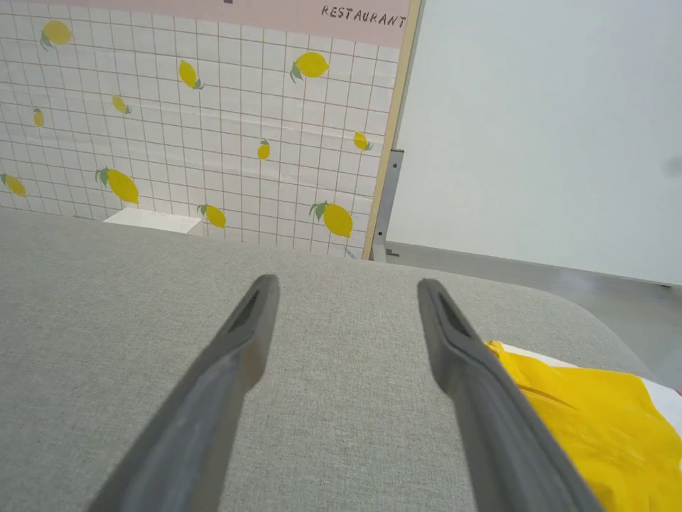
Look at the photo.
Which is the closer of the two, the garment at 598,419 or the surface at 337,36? garment at 598,419
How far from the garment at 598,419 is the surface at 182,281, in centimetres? 34.4
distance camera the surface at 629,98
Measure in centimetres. 88.9
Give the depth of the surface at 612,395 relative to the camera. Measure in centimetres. 23.6
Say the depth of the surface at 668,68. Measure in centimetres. 84.9
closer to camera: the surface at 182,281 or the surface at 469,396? surface at 469,396
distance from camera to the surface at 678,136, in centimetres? 92.4
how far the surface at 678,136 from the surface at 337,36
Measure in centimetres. 94.9
